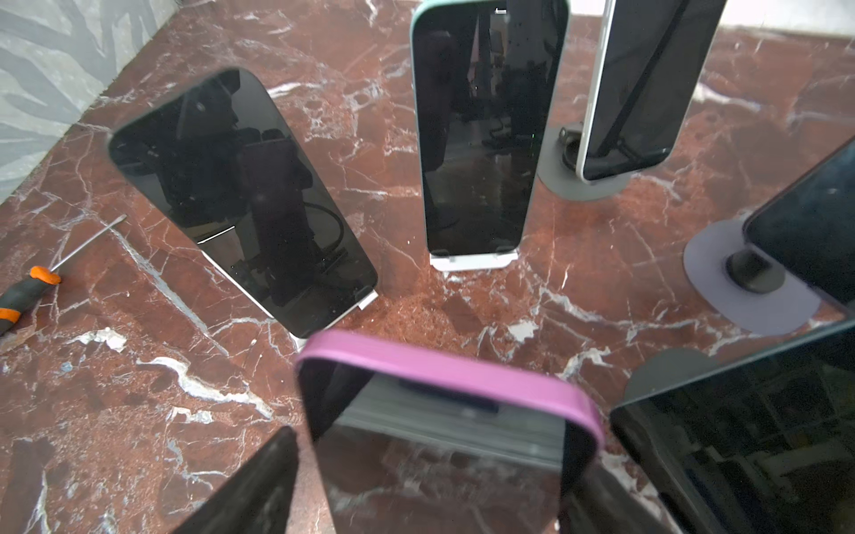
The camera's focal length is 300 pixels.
The lateral and vertical move bringing the gripper in line with the dark phone at column 209, row 154 is 10.0 cm to the left and 7.0 cm up.
Relative to the end effector, the purple stand at column 773, row 314 falls on the right.
The gap between the jaw tips and the marble at column 147, row 366 is about 26.2 cm.
The dark phone at column 209, row 154 lies ahead of the gripper tips, along the gripper axis, by 8.7 cm.
